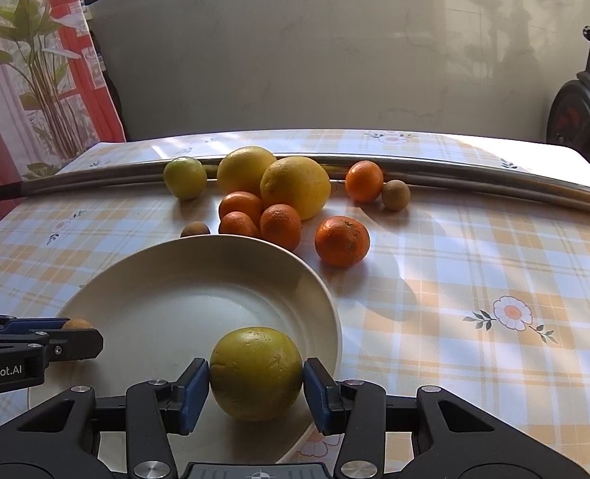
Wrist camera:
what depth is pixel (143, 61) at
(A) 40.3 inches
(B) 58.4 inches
B
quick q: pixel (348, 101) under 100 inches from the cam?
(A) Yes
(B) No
A
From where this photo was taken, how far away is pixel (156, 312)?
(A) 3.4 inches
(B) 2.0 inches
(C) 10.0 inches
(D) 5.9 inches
C
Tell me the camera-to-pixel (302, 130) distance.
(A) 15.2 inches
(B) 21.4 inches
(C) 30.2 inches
B
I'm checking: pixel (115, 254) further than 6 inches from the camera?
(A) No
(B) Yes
B
